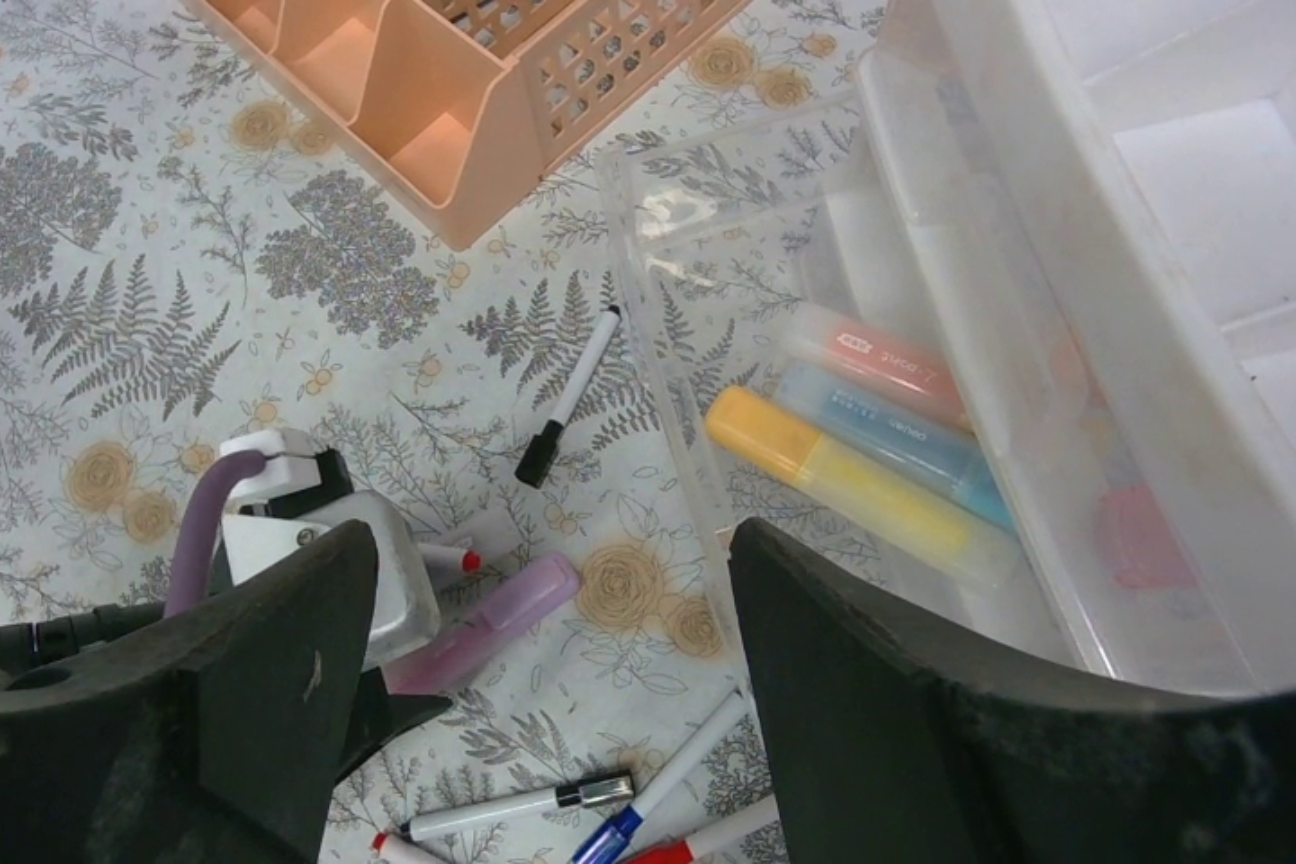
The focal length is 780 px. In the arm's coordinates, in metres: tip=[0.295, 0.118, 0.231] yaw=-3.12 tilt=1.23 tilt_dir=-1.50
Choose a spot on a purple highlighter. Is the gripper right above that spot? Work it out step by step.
Purple highlighter: pixel (530, 594)
Going straight down, the gripper lands at: (625, 648)
Gap right in the picture ≈ -0.043 m
Gap up in the picture ≈ 0.023 m
Picture right, in the arm's axes = (cos(yaw), sin(yaw)) = (cos(-3.12), sin(-3.12)) = (-1.000, -0.022)
Picture up, in the arm's axes = (-sin(yaw), cos(yaw)) = (0.022, -1.000)
Move = gap right * picture right + gap up * picture up = -0.043 * (-1.000, -0.022) + 0.023 * (0.022, -1.000) = (0.044, -0.022) m
New position = tip + move = (0.295, 0.118) + (0.044, -0.022) = (0.339, 0.096) m
Distance to move = sqrt(0.044^2 + (-0.022)^2) = 0.049 m
Lined up (within 0.02 m)? 0.049 >= 0.02, so no
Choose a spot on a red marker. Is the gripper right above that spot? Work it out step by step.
Red marker: pixel (731, 828)
Going straight down, the gripper lands at: (625, 648)
Gap right in the picture ≈ 0.042 m
Gap up in the picture ≈ -0.075 m
Picture right, in the arm's axes = (cos(yaw), sin(yaw)) = (cos(-3.12), sin(-3.12)) = (-1.000, -0.022)
Picture up, in the arm's axes = (-sin(yaw), cos(yaw)) = (0.022, -1.000)
Move = gap right * picture right + gap up * picture up = 0.042 * (-1.000, -0.022) + (-0.075) * (0.022, -1.000) = (-0.044, 0.074) m
New position = tip + move = (0.295, 0.118) + (-0.044, 0.074) = (0.251, 0.192) m
Distance to move = sqrt((-0.044)^2 + 0.074^2) = 0.086 m
Lined up (within 0.02 m)? 0.086 >= 0.02, so no
